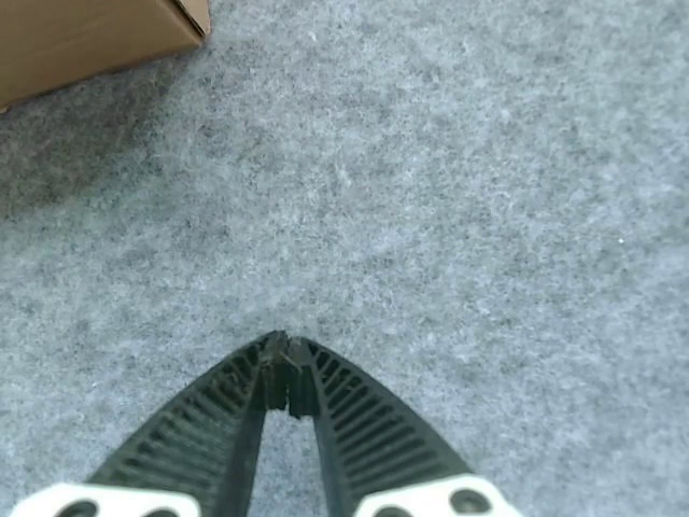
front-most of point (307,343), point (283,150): point (307,343)
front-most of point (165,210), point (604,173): point (604,173)
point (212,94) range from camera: 6 inches
